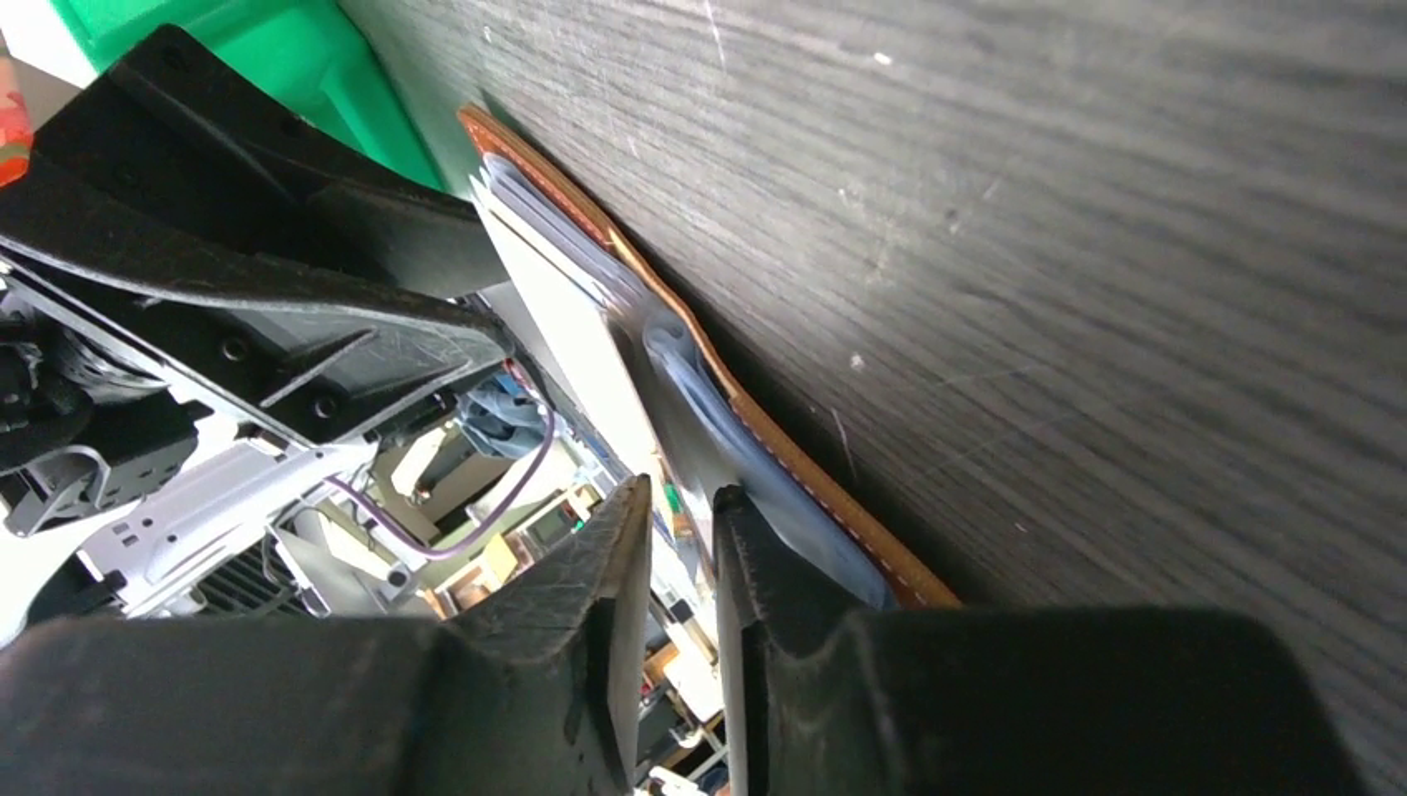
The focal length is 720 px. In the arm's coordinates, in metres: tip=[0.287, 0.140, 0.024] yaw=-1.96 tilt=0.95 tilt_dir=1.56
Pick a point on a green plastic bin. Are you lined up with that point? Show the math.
Green plastic bin: at (281, 50)
Going straight down, the gripper lands at: (703, 477)
Error right in the picture ≈ -0.221 m
Error up in the picture ≈ -0.038 m, ignoring height (the point only appears above the landing spot because of the viewpoint)
Picture right, in the arm's axes = (cos(yaw), sin(yaw)) = (cos(-1.96), sin(-1.96)) = (-0.379, -0.925)
Picture up, in the arm's axes = (-sin(yaw), cos(yaw)) = (0.925, -0.379)
Move = error right * picture right + error up * picture up = -0.221 * (-0.379, -0.925) + (-0.038) * (0.925, -0.379) = (0.049, 0.219) m
Target = tip + move = (0.287, 0.140) + (0.049, 0.219) = (0.336, 0.359) m
Distance to move = sqrt(0.049^2 + 0.219^2) = 0.224 m
Lined up (within 0.02 m)? 0.224 >= 0.02, so no
